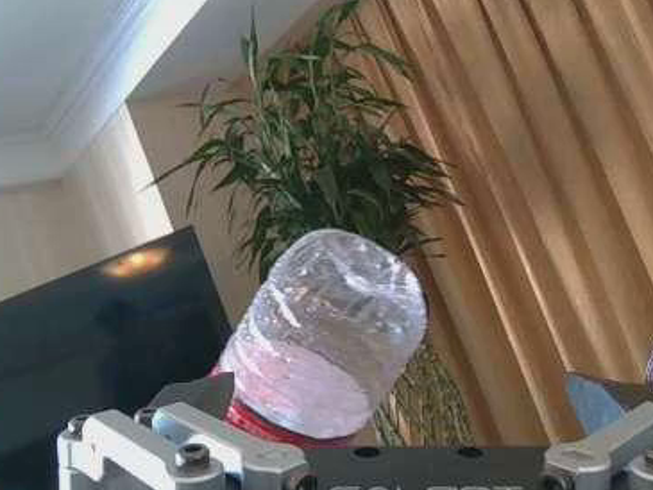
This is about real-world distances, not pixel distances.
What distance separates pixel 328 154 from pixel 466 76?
0.760 m

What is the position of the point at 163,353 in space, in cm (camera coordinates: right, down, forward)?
(-57.6, 38.5, 254.6)

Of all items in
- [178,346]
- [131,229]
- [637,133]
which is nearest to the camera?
[637,133]

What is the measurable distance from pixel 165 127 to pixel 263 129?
86.2cm

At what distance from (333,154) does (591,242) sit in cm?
96.7

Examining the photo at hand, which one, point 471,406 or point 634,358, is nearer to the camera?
point 634,358

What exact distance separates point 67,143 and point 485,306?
2108 millimetres

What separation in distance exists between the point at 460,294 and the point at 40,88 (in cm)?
200.5

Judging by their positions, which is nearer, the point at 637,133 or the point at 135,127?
the point at 637,133

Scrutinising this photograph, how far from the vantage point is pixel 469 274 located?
2.800m

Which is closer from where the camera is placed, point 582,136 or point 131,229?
point 582,136

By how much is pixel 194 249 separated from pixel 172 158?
526 mm

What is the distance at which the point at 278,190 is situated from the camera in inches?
88.85

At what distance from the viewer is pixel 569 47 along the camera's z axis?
228.2 cm

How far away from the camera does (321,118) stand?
7.690ft

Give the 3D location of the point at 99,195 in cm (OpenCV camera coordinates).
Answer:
(-103.7, -22.8, 327.1)

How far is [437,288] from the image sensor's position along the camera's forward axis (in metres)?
2.855

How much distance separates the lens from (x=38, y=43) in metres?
2.706

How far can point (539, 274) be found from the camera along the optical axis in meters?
2.556

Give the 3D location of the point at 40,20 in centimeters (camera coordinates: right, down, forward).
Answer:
(-103.0, -81.3, 255.9)

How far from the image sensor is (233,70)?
3.071 m

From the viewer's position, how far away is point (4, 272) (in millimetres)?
3262

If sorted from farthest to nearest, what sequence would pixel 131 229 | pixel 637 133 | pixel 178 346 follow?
pixel 131 229, pixel 178 346, pixel 637 133
